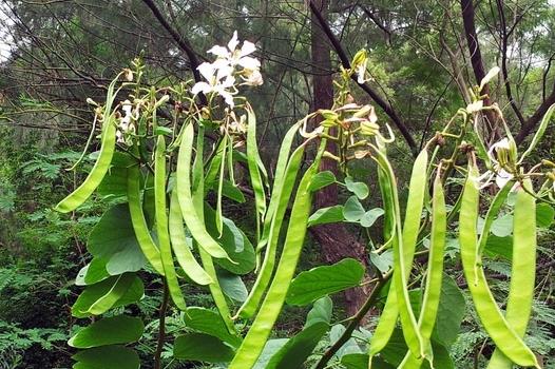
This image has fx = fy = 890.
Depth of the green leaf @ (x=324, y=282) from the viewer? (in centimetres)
87.5 cm
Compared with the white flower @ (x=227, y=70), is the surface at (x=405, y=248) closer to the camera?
yes
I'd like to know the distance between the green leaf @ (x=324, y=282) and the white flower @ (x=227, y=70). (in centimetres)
24.1 cm
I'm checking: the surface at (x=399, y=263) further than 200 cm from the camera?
no
